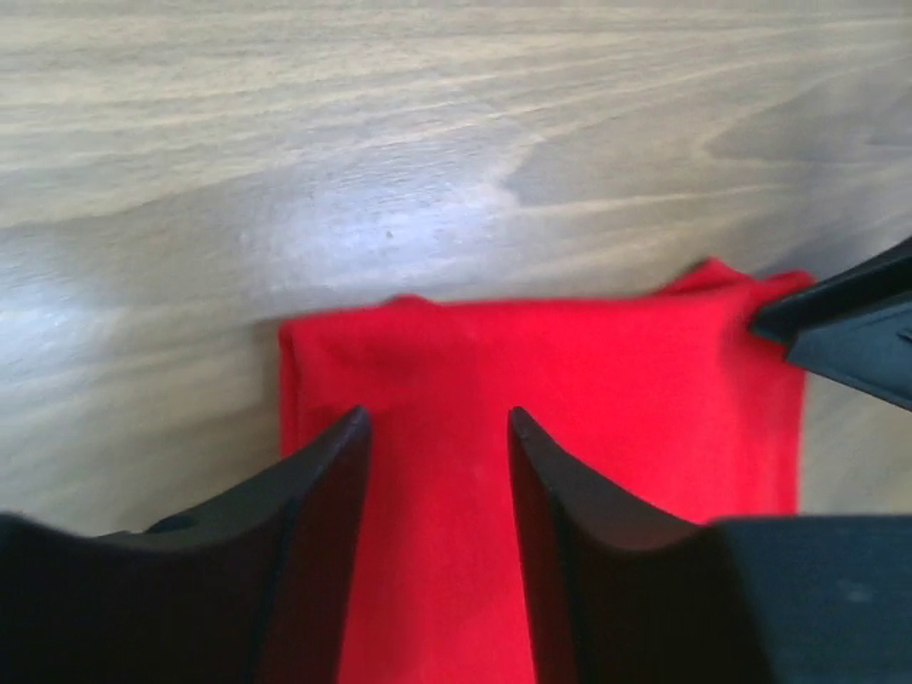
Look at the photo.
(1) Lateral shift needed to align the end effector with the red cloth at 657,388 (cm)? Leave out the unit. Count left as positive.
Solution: -8.6
